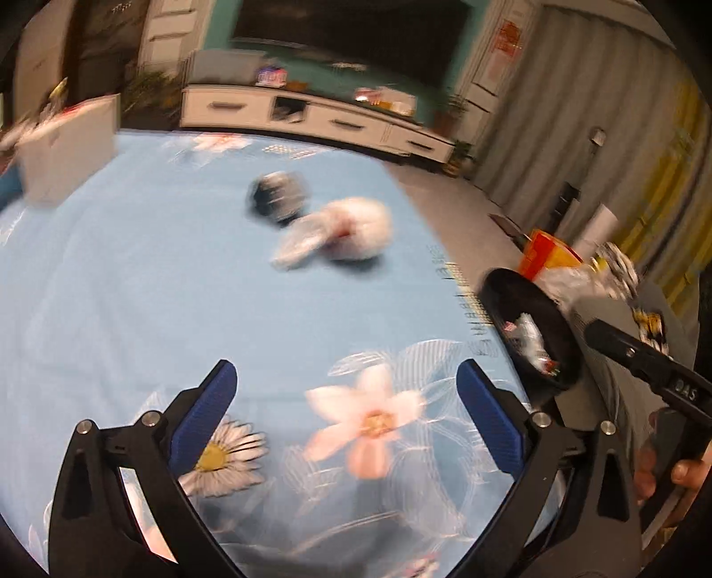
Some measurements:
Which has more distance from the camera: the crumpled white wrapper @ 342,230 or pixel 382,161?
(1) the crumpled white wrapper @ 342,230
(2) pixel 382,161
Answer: (2)
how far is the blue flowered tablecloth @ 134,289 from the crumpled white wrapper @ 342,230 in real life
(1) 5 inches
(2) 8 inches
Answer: (2)
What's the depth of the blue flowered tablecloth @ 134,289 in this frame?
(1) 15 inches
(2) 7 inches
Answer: (2)
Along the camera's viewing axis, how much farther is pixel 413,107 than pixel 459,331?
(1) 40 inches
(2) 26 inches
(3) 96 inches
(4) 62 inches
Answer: (4)
